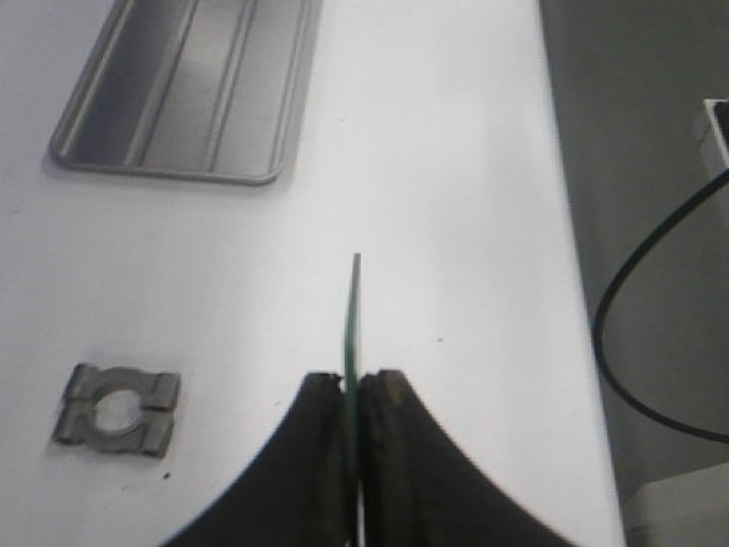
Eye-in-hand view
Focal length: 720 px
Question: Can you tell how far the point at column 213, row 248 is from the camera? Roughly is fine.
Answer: 41 centimeters

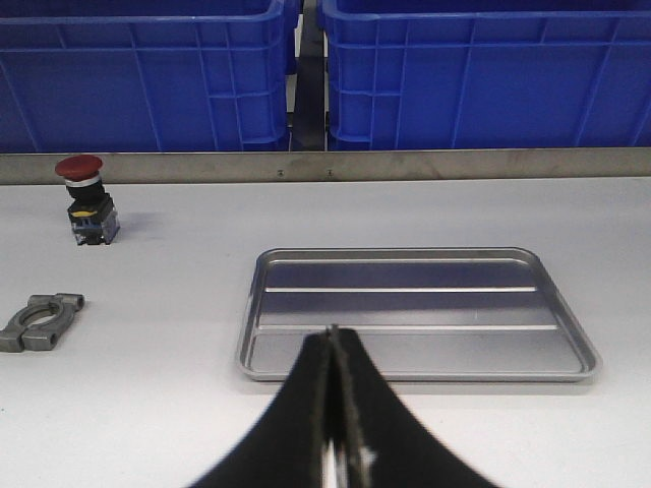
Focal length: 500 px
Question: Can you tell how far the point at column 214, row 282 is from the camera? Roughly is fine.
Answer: 41 centimeters

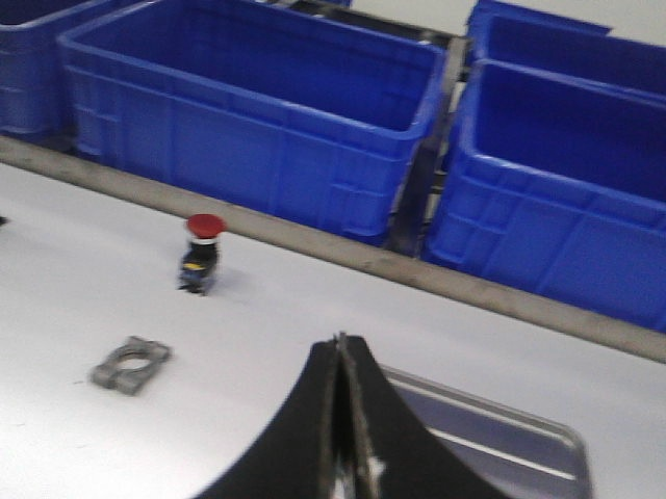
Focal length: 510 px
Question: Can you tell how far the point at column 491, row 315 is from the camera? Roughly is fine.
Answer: 57 centimeters

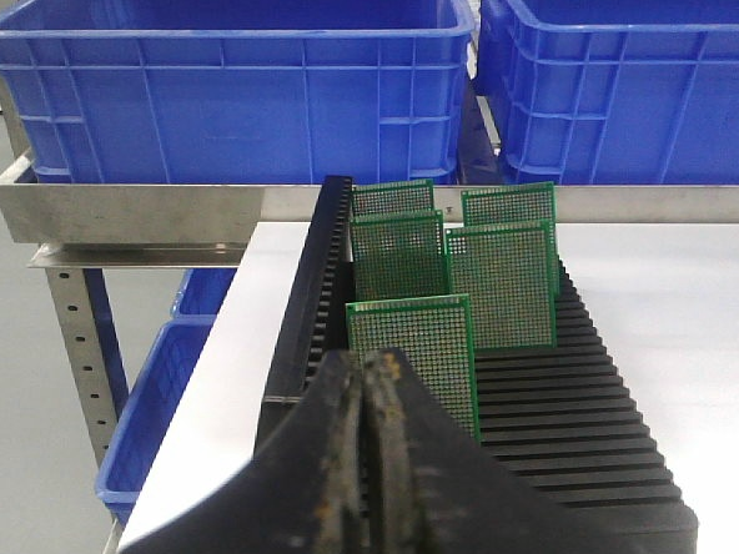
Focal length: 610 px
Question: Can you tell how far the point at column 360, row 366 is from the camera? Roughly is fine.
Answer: 11 centimeters

